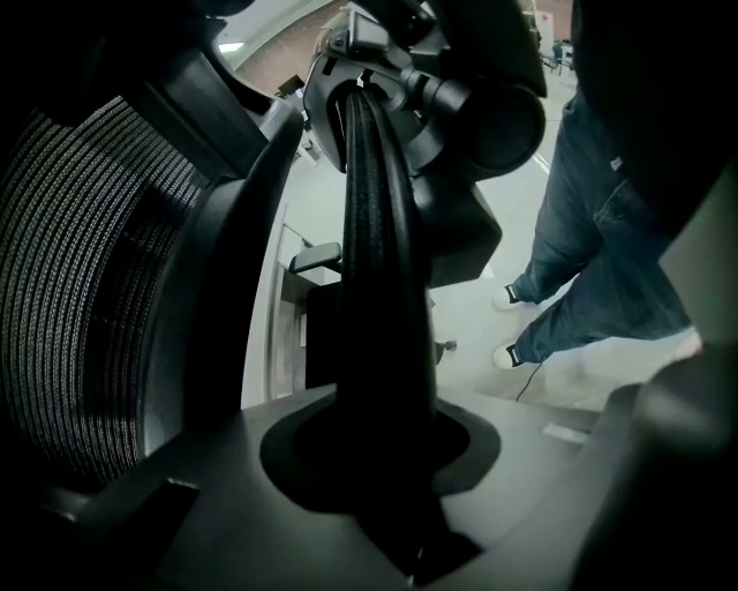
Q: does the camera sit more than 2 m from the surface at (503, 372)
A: No
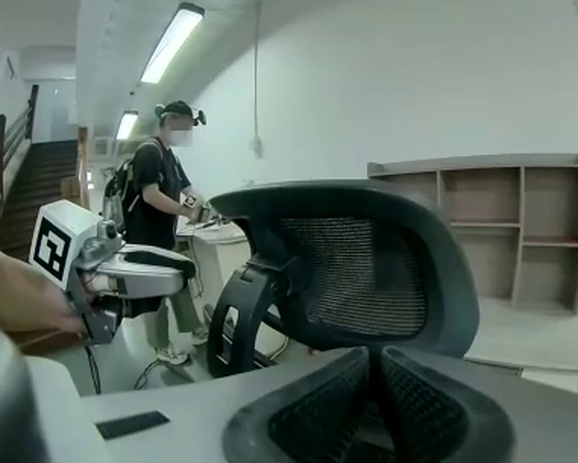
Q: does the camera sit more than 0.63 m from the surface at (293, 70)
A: Yes
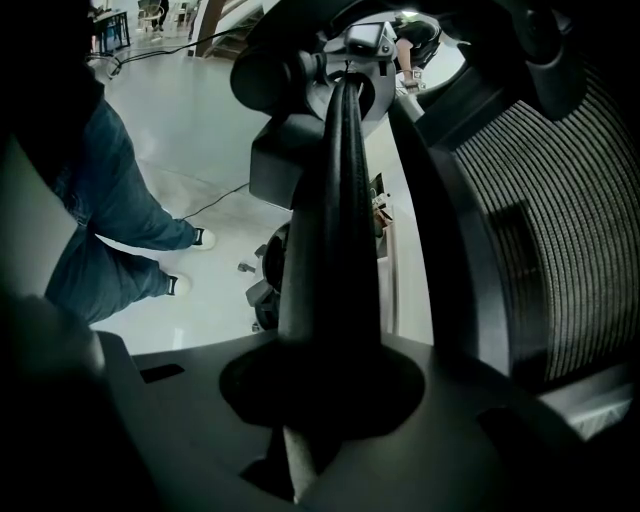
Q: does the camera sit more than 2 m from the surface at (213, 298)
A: No
